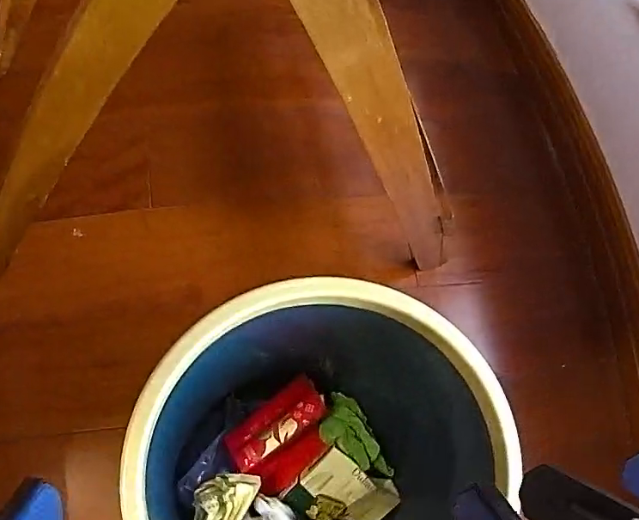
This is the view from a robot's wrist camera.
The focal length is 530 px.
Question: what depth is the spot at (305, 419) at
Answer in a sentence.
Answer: Measured from the camera, the spot at (305, 419) is 419 mm away.

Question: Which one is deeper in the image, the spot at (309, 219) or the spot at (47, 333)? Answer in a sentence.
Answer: Comparing the spot at (309, 219) and the spot at (47, 333), the more distant object is the spot at (309, 219).

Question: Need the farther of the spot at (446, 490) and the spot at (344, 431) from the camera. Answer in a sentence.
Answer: Between the spot at (446, 490) and the spot at (344, 431), the greater distance from the camera belongs to the spot at (344, 431).

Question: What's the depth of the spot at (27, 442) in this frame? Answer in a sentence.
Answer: The spot at (27, 442) has a depth from the camera of 469 mm.

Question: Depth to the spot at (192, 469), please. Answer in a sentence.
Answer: Seen from the camera, the spot at (192, 469) lies at a depth of 391 mm.

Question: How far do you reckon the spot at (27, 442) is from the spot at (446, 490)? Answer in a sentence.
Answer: The direct distance between the spot at (27, 442) and the spot at (446, 490) works out to 420 mm.

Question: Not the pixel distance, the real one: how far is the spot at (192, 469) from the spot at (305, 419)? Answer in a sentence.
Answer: From the spot at (192, 469) to the spot at (305, 419) it is 101 mm.

